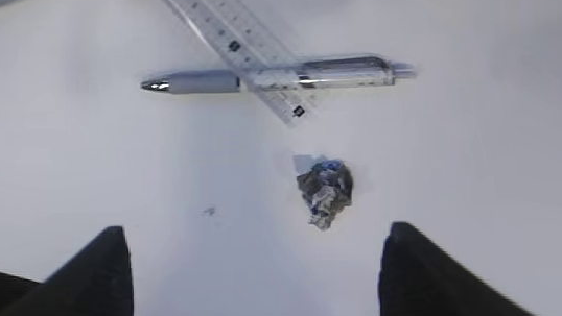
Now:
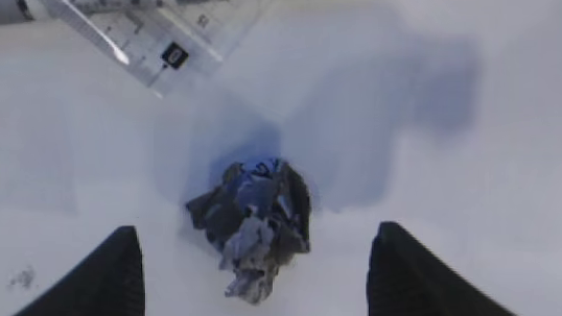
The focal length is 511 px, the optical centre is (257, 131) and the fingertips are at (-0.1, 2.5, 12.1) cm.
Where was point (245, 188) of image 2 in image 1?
[323, 173]
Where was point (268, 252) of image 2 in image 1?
[332, 201]
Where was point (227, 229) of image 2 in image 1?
[313, 191]
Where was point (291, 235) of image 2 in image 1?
[343, 197]
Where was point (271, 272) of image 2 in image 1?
[331, 214]
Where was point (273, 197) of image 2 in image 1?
[336, 179]
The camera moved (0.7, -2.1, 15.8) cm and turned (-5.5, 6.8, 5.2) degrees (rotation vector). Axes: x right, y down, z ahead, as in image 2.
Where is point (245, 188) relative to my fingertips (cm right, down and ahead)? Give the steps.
Match in image 1: (323, 173)
Lens distortion: small
With the camera's turn undone = (323, 173) rotated by (5.5, -6.8, -5.2) degrees = (263, 120)
Shift in y = 120 − 188 = -68 px
Pixels from centre = 120 − 131 = -11 px
Depth = (focal length × move down − pixels from centre × move ahead) / shift = (511 × (-2.1) − (-11) × 15.8) / (-68) = (-1073.1 − (-173.8)) / (-68) = -899.3 / (-68) = 13.2 cm
Right of the camera = (x − centre x) × depth / focal length = (245 − 257) × 13.2 / 511 = -0.3 cm
Down from the camera = (y − centre y) × depth / focal length = (188 − 131) × 13.2 / 511 = 1.5 cm
From the fingertips = (right, down, depth) − fingertips = (-0.3, 1.5, 13.2) − (-0.1, 2.5, 12.1) = (-0.2, -1.0, 1.1) cm
If I closed now, would that point be between the fingertips? maybe
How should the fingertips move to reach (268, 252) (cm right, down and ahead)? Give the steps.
Match in image 1: (332, 201)
Lens distortion: small
With the camera's turn undone = (332, 201) rotated by (5.5, -6.8, -5.2) degrees = (274, 147)
Shift in y = 147 − 252 = -105 px
Pixels from centre = 147 − 131 = 16 px
Depth = (focal length × move down − pixels from centre × move ahead) / shift = (511 × (-2.1) − 16 × 15.8) / (-105) = (-1073.1 − 252.8) / (-105) = -1325.9 / (-105) = 12.6 cm
Right of the camera = (x − centre x) × depth / focal length = (268 − 257) × 12.6 / 511 = 0.3 cm
Down from the camera = (y − centre y) × depth / focal length = (252 − 131) × 12.6 / 511 = 3.0 cm
From the fingertips = (right, down, depth) − fingertips = (0.3, 3.0, 12.6) − (-0.1, 2.5, 12.1) = (0.4, 0.5, 0.5) cm
If I closed now, would that point be between the fingertips? yes
